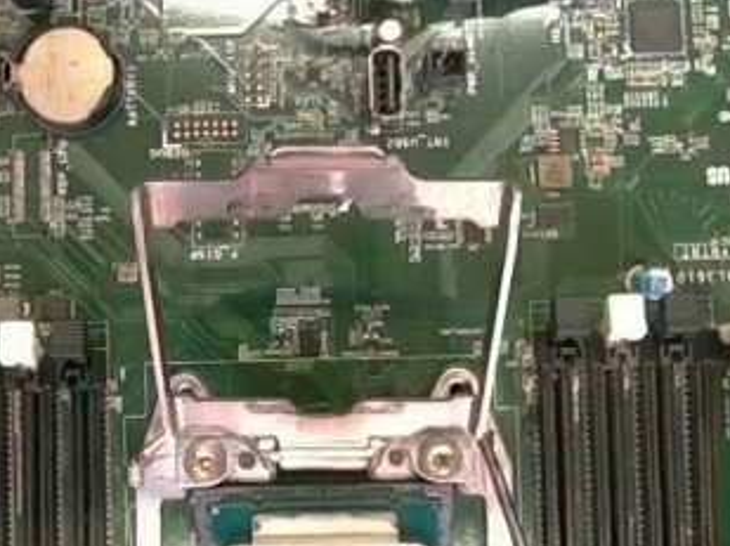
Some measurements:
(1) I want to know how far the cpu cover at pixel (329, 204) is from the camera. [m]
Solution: 0.192
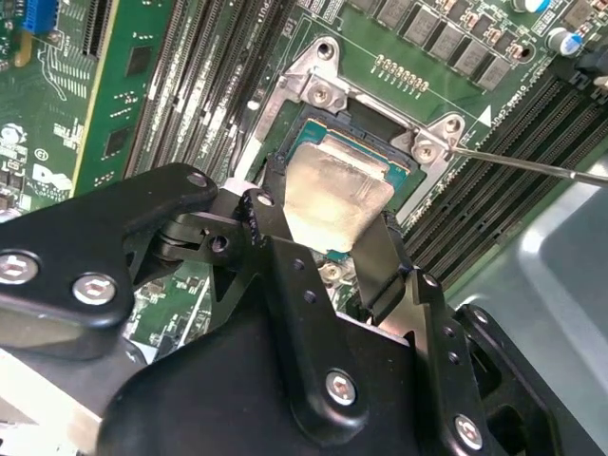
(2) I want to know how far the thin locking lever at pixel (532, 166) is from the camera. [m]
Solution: 0.109
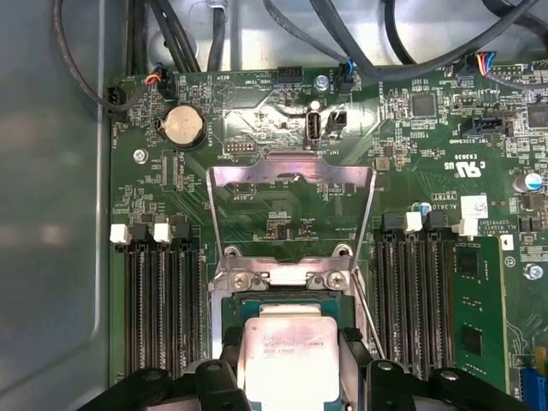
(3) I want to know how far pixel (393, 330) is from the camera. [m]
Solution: 0.164
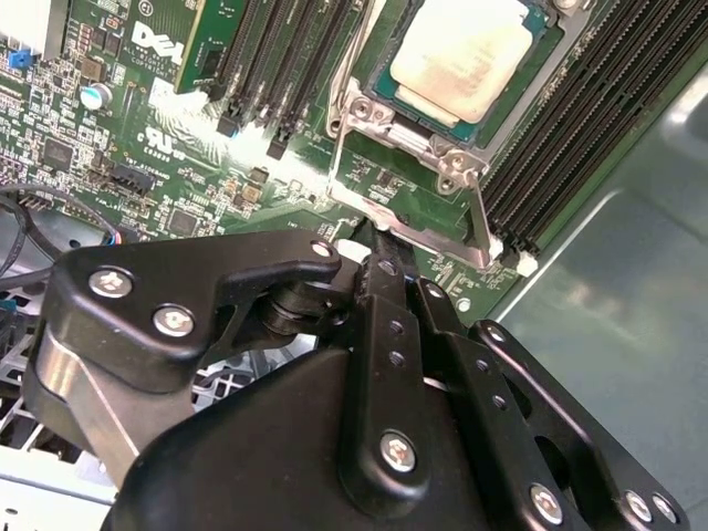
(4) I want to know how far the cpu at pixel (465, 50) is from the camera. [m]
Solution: 0.162
